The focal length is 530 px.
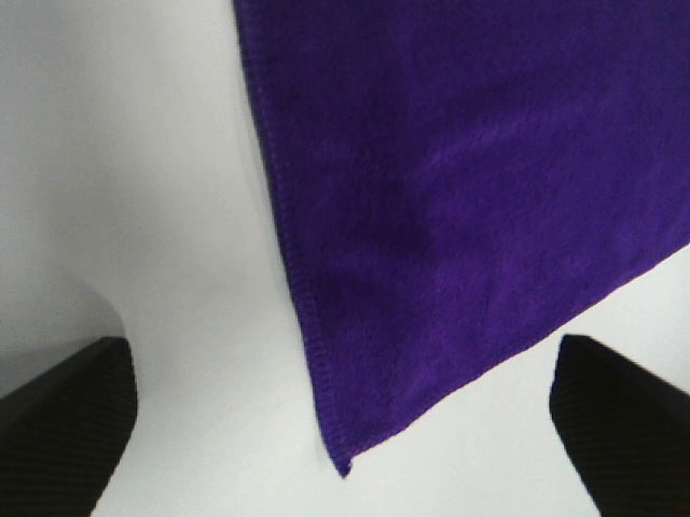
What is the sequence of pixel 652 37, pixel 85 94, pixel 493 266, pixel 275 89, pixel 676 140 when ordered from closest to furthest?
pixel 85 94 < pixel 275 89 < pixel 493 266 < pixel 652 37 < pixel 676 140

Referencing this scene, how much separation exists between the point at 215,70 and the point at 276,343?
71 mm

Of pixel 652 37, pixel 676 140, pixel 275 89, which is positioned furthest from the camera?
pixel 676 140

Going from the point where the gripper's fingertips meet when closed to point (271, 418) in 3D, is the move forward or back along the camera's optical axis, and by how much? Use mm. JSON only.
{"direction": "forward", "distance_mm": 26}

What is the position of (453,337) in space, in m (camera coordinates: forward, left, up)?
(0.178, -0.037, -0.034)

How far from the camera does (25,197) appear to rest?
0.346 ft

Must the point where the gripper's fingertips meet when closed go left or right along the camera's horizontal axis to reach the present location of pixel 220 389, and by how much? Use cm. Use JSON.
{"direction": "left", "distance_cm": 3.1}

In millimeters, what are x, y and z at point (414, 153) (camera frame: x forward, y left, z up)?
(154, -21, 24)

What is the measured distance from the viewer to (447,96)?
0.515 ft

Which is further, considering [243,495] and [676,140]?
[676,140]

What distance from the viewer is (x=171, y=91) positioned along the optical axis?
117 mm

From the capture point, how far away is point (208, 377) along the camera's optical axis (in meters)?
0.134

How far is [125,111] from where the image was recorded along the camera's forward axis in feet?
0.368

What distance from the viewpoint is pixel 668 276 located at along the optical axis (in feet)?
0.849

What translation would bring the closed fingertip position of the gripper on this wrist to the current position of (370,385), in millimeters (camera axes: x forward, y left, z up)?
(42, -8, -14)

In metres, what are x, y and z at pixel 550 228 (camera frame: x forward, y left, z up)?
(0.196, -0.076, 0.002)

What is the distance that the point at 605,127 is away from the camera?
20.1 centimetres

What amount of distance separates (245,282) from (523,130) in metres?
0.105

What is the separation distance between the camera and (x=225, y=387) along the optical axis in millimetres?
137

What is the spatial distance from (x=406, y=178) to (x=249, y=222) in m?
0.049

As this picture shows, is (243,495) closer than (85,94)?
No

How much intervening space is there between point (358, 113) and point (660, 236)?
173 mm

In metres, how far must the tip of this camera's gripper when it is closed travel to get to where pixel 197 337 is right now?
0.037

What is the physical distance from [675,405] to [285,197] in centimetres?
9.1

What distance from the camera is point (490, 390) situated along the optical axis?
19.8cm

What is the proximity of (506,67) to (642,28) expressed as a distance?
0.074m

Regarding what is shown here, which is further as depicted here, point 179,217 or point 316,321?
point 316,321
